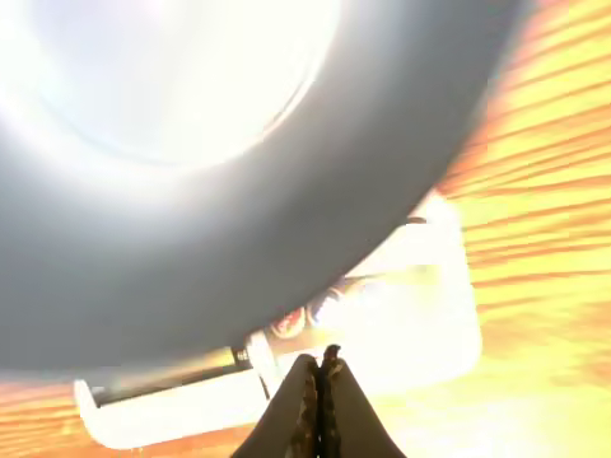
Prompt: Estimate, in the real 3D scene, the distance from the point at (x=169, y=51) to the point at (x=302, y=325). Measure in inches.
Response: 4.3 inches

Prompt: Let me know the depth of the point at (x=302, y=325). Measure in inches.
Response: 5.8 inches

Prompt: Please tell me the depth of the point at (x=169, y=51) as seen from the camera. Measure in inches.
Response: 5.9 inches

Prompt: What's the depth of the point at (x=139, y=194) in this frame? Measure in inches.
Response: 6.1 inches

